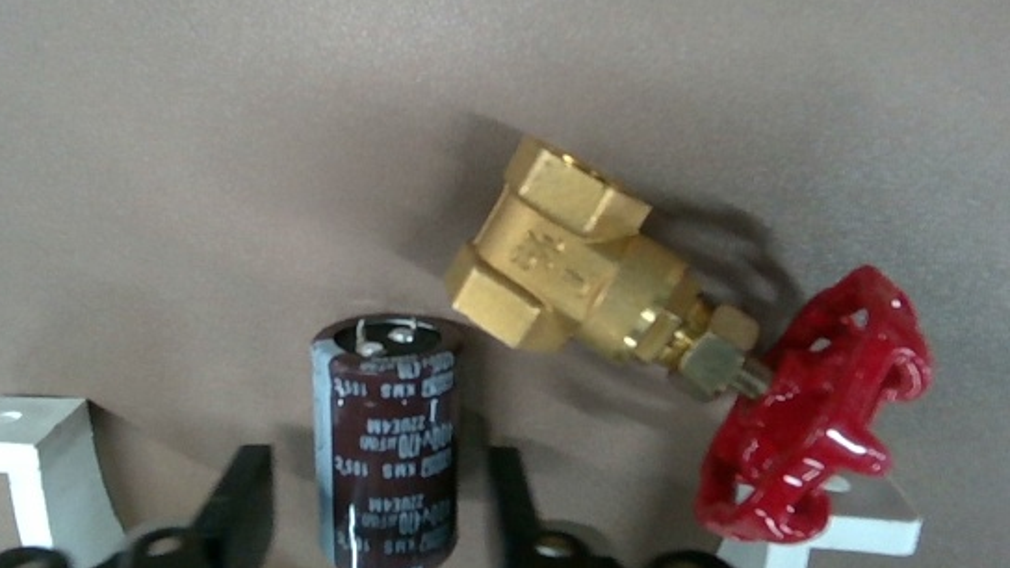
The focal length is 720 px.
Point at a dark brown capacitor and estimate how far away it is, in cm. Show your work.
Pixel: (388, 444)
Endpoints: (314, 449), (457, 449)
Span in pixels = 457 - 314 = 143 px
True span: about 2.8 cm
Depth = focal length * true span / span in pixels = 720 * 2.8 / 143 = 14.1 cm
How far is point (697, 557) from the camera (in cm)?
10.8
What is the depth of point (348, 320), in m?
0.159
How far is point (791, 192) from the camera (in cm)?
14.0
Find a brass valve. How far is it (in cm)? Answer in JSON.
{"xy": [565, 268], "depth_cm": 12.7}
